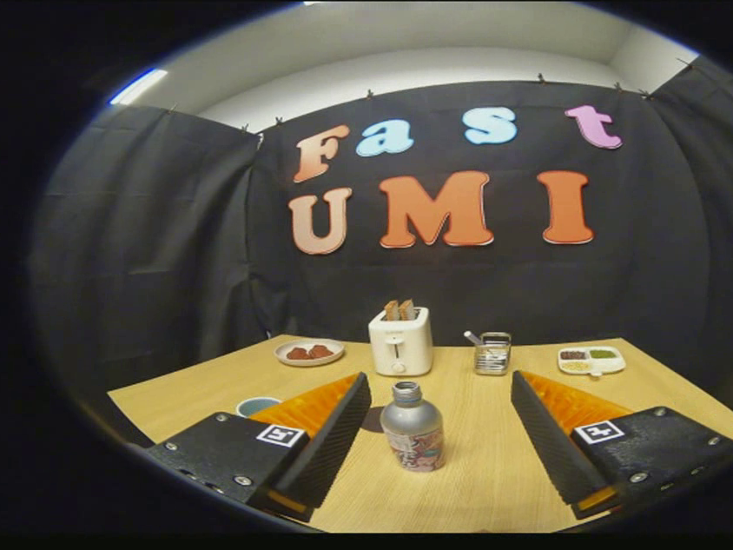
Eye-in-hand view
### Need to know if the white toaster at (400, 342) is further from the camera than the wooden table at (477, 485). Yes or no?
Yes

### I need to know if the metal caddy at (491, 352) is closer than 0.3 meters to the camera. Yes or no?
No

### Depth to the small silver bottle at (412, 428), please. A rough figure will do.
The small silver bottle at (412, 428) sits about 0.28 meters away.

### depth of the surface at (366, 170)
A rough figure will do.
That's 1.00 meters.

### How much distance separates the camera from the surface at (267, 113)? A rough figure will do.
Depth: 1.31 meters.

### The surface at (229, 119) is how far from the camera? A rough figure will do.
I'd estimate 1.46 meters.

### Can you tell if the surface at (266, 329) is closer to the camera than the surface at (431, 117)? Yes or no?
No

